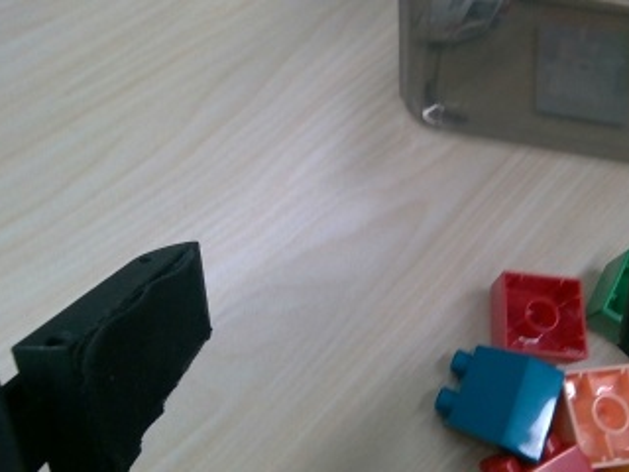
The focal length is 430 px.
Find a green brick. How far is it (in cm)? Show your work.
Location: (612, 295)
Opposite edges: (600, 334), (617, 257)
Span in pixels = √((617 − 600)² + (334 − 257)²) = 79 px
Physical span ≈ 3.3 cm
Depth = focal length × physical span ÷ span in pixels = 430 × 3.3 ÷ 79 = 18.0 cm
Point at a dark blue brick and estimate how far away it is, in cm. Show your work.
Location: (502, 396)
Opposite edges: (484, 439), (518, 355)
Span in pixels = √((518 − 484)² + (439 − 355)²) = 91 px
Physical span ≈ 3.1 cm
Depth = focal length × physical span ÷ span in pixels = 430 × 3.1 ÷ 91 = 14.6 cm
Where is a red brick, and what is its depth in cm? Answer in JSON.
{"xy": [541, 315], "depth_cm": 17.0}
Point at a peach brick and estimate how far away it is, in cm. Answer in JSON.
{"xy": [624, 413], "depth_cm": 15.2}
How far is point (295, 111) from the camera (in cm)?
23.2
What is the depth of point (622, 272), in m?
0.172
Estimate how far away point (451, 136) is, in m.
0.226
